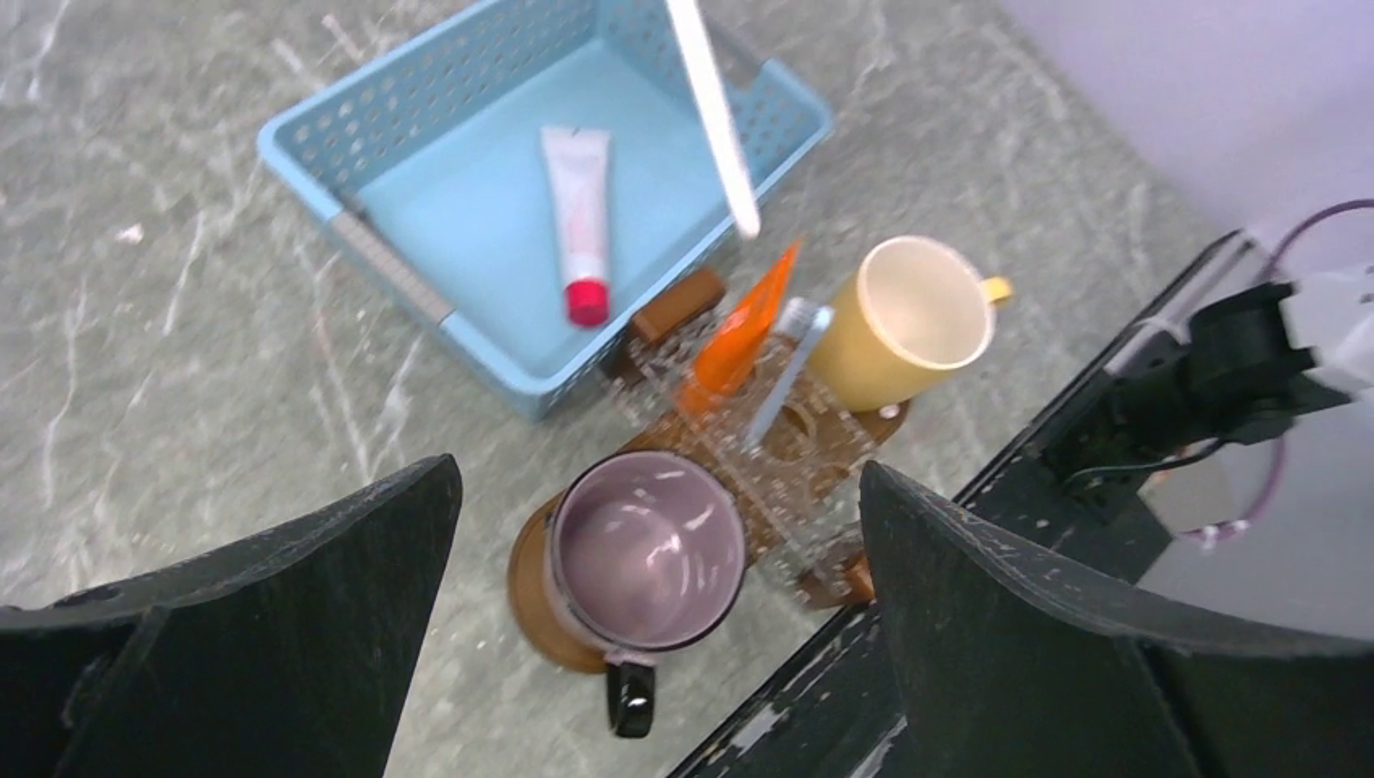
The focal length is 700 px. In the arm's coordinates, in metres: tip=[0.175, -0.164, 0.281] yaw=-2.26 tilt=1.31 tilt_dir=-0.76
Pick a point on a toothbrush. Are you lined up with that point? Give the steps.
Toothbrush: pixel (804, 323)
Where the gripper would land, going straight down: (567, 584)
Offset right in the picture ≈ 0.071 m
Offset up in the picture ≈ 0.086 m
Picture right, in the arm's axes = (cos(yaw), sin(yaw)) = (cos(-2.26), sin(-2.26)) = (-0.636, -0.772)
Picture up, in the arm's axes = (-sin(yaw), cos(yaw)) = (0.772, -0.636)
Move = offset right · picture right + offset up · picture up = 0.071 · (-0.636, -0.772) + 0.086 · (0.772, -0.636) = (0.021, -0.110) m
Target = tip + move = (0.175, -0.164) + (0.021, -0.110) = (0.196, -0.274) m
Distance to move = √(0.021² + (-0.110)²) = 0.112 m
Lined up (within 0.02 m)? 0.112 ≥ 0.02, so no
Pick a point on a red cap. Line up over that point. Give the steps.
Red cap: pixel (588, 295)
Where the gripper would land, going straight down: (567, 584)
Offset right in the picture ≈ 0.008 m
Offset up in the picture ≈ 0.187 m
Picture right, in the arm's axes = (cos(yaw), sin(yaw)) = (cos(-2.26), sin(-2.26)) = (-0.636, -0.772)
Picture up, in the arm's axes = (-sin(yaw), cos(yaw)) = (0.772, -0.636)
Move = offset right · picture right + offset up · picture up = 0.008 · (-0.636, -0.772) + 0.187 · (0.772, -0.636) = (0.139, -0.125) m
Target = tip + move = (0.175, -0.164) + (0.139, -0.125) = (0.314, -0.289) m
Distance to move = √(0.139² + (-0.125)²) = 0.187 m
Lined up before moving (within 0.02 m)? 0.187 ≥ 0.02, so no
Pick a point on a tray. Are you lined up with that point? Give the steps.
Tray: pixel (402, 153)
Where the gripper would land, going straight down: (567, 584)
Offset right in the picture ≈ -0.120 m
Offset up in the picture ≈ 0.287 m
Picture right, in the arm's axes = (cos(yaw), sin(yaw)) = (cos(-2.26), sin(-2.26)) = (-0.636, -0.772)
Picture up, in the arm's axes = (-sin(yaw), cos(yaw)) = (0.772, -0.636)
Move = offset right · picture right + offset up · picture up = -0.120 · (-0.636, -0.772) + 0.287 · (0.772, -0.636) = (0.298, -0.090) m
Target = tip + move = (0.175, -0.164) + (0.298, -0.090) = (0.473, -0.254) m
Distance to move = √(0.298² + (-0.090)²) = 0.311 m
Lined up (within 0.02 m)? 0.311 ≥ 0.02, so no
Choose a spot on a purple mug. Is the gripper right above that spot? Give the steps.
Purple mug: pixel (645, 527)
Where the gripper would land, going straight down: (567, 584)
Offset right in the picture ≈ 0.049 m
Offset up in the picture ≈ 0.044 m
Picture right, in the arm's axes = (cos(yaw), sin(yaw)) = (cos(-2.26), sin(-2.26)) = (-0.636, -0.772)
Picture up, in the arm's axes = (-sin(yaw), cos(yaw)) = (0.772, -0.636)
Move = offset right · picture right + offset up · picture up = 0.049 · (-0.636, -0.772) + 0.044 · (0.772, -0.636) = (0.003, -0.066) m
Target = tip + move = (0.175, -0.164) + (0.003, -0.066) = (0.178, -0.230) m
Distance to move = √(0.003² + (-0.066)²) = 0.066 m
Lined up (within 0.02 m)? 0.066 ≥ 0.02, so no
